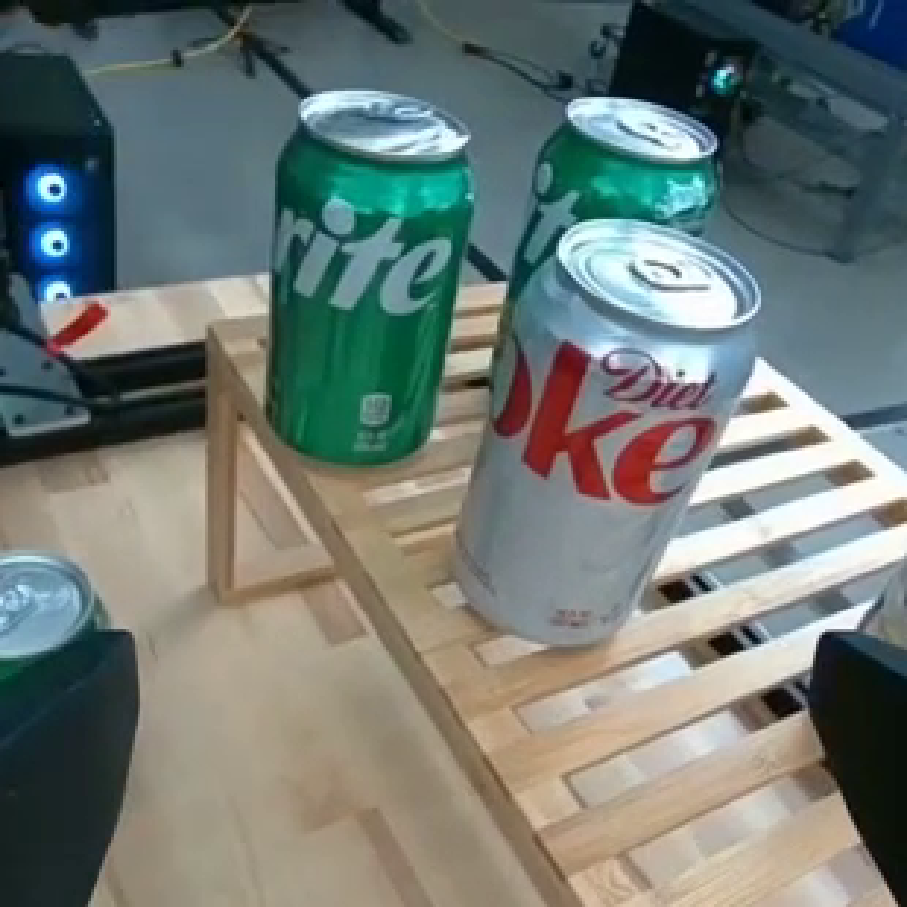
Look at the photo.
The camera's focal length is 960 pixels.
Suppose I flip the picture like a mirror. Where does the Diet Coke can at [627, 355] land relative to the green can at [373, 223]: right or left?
left
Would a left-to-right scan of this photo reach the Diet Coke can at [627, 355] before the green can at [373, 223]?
no
